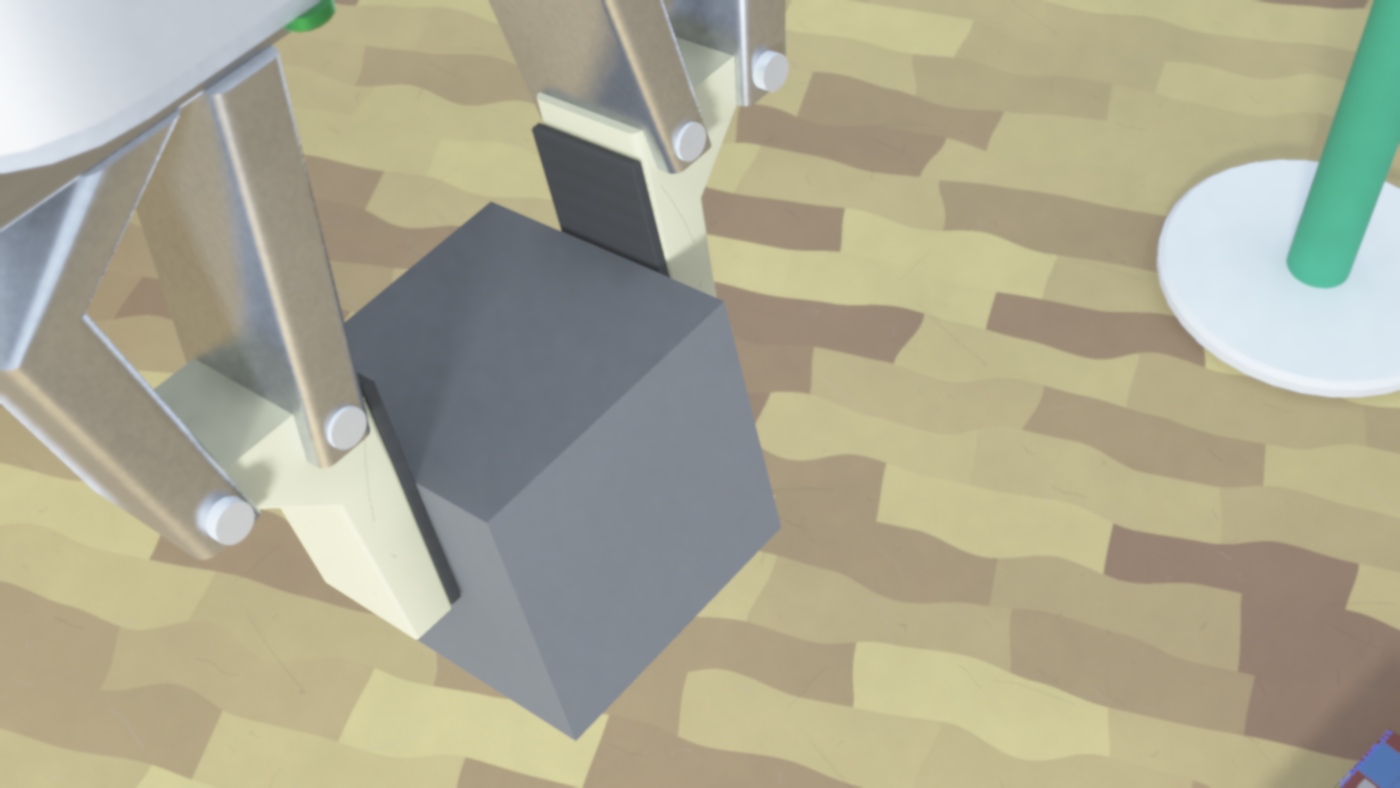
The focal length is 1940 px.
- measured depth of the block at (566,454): 209 mm
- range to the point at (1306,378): 674 mm
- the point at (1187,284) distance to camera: 701 mm
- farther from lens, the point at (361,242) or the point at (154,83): the point at (361,242)
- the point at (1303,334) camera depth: 686 mm
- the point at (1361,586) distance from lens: 628 mm
